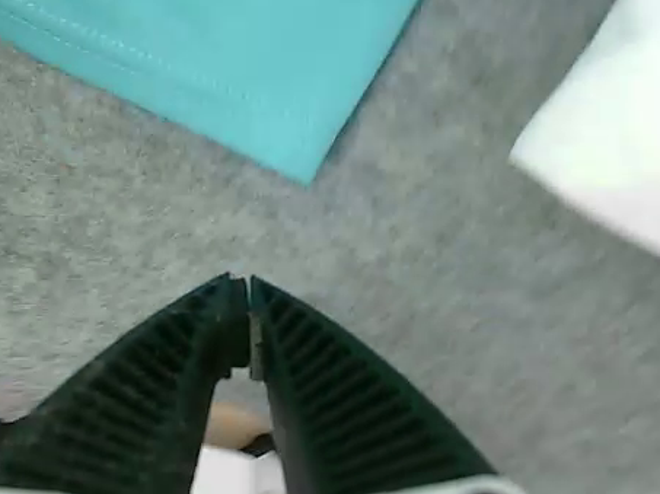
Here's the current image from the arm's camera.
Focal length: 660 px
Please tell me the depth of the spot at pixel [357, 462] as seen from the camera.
8.8 centimetres
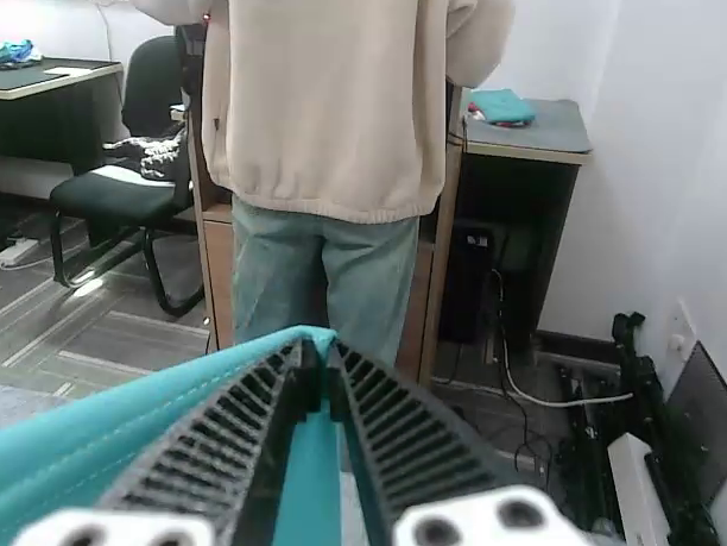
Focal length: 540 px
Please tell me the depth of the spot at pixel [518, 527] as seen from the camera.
7.7 centimetres
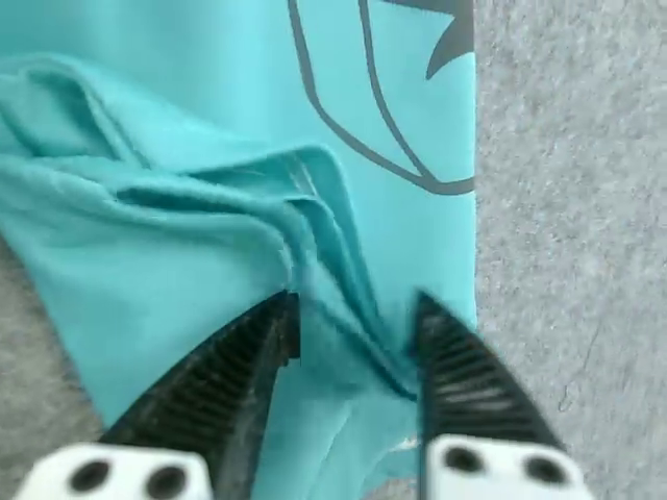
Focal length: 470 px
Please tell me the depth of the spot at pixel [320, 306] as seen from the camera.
13.9 centimetres
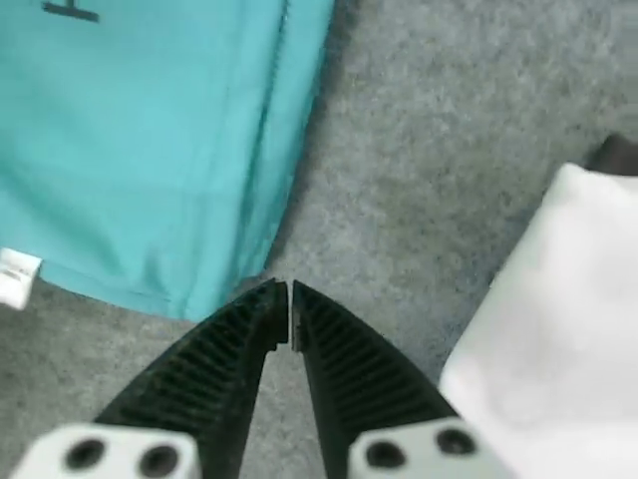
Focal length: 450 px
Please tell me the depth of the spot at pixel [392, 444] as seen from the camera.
7.6 centimetres
